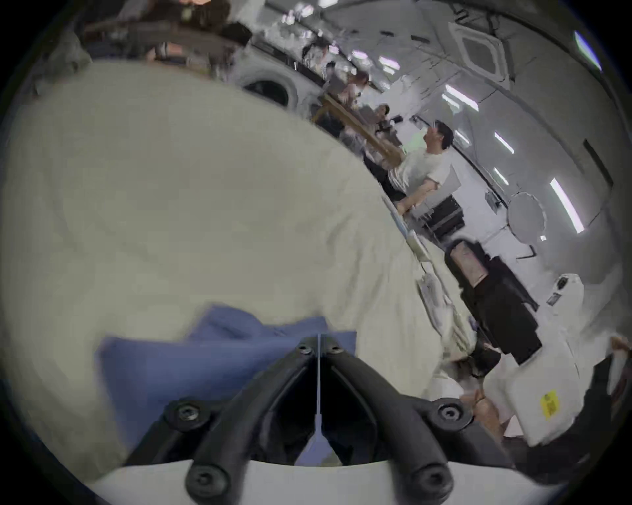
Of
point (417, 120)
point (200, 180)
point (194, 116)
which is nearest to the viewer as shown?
point (200, 180)

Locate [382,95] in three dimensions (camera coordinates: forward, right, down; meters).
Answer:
(4.649, 2.254, -5.382)

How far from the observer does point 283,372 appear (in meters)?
0.070

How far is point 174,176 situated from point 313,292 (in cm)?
24.0

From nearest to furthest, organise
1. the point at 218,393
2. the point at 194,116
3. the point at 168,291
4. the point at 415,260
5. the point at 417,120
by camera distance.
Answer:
the point at 218,393 < the point at 168,291 < the point at 194,116 < the point at 415,260 < the point at 417,120

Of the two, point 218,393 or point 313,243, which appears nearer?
point 218,393

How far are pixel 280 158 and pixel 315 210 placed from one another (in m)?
0.155

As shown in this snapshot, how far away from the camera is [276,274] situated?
22.0 centimetres

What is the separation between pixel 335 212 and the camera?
40.6 centimetres

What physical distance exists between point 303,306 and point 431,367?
37.5 cm

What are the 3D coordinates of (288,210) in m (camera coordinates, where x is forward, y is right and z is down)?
(0.301, -0.045, -0.070)

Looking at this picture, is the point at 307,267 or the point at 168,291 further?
the point at 307,267

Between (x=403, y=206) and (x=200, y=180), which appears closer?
(x=200, y=180)

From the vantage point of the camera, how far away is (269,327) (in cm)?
17.7

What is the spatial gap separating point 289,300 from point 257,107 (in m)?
0.673

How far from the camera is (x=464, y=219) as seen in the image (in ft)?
15.633

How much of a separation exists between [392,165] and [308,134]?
1.314m

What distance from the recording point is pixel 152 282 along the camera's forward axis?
12.2 centimetres

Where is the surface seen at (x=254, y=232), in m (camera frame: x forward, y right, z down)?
(0.230, -0.079, -0.026)

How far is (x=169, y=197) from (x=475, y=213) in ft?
22.798

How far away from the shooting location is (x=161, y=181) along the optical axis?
6.55 inches

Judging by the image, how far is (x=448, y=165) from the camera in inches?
45.79

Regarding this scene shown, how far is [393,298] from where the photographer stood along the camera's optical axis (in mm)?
379
